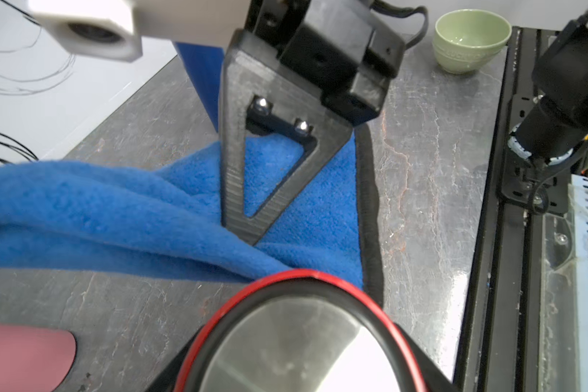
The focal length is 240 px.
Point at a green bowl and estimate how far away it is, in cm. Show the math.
Pixel: (470, 38)
Endpoints: (471, 9), (471, 72)
Size in pixels = 72 - 9 = 63 px
Physical size ≈ 11.6 cm
Distance = focal length · physical size / size in pixels = 240 · 11.6 / 63 = 44.2 cm
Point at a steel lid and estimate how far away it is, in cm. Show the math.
Pixel: (291, 354)
Endpoints: (193, 341), (409, 341)
Size in pixels = 409 - 193 = 216 px
Physical size ≈ 5.9 cm
Distance = focal length · physical size / size in pixels = 240 · 5.9 / 216 = 6.6 cm
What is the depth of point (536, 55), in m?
0.453
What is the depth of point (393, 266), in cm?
29.9
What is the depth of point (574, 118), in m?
0.273
